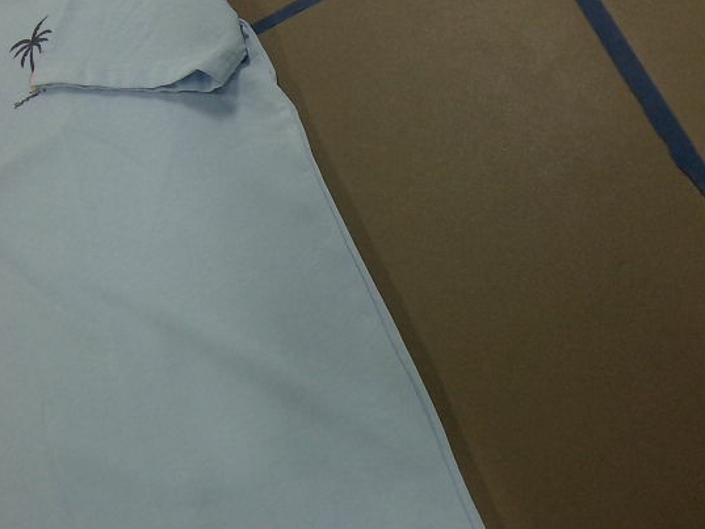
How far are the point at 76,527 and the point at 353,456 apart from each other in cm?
15.1

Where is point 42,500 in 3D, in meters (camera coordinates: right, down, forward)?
(-0.162, 0.124, 0.314)

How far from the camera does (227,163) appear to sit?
34.8 cm

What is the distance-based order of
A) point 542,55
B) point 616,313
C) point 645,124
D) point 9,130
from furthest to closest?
point 9,130, point 542,55, point 645,124, point 616,313

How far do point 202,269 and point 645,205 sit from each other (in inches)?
8.63

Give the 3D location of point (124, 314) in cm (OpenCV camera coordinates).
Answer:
(-12.7, 2.8, 33.4)

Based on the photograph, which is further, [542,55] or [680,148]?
[542,55]

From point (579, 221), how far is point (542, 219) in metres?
0.016

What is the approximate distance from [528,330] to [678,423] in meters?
0.065

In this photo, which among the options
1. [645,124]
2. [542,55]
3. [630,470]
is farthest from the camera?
[542,55]

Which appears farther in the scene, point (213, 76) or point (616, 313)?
point (213, 76)

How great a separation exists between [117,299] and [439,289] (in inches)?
7.15

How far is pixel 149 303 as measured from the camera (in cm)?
33.2

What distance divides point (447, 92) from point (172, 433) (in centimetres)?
22.2

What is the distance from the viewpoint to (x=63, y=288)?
0.355 metres

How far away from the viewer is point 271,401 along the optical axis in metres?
0.291

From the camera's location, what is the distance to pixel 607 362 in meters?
0.248

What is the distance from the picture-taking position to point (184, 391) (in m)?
0.307

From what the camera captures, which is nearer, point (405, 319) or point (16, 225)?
point (405, 319)

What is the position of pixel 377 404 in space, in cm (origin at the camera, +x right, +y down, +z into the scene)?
(1.1, 6.3, 27.2)

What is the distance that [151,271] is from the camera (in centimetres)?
33.9

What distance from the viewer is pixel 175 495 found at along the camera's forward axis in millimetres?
291

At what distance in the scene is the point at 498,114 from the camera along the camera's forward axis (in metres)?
0.301
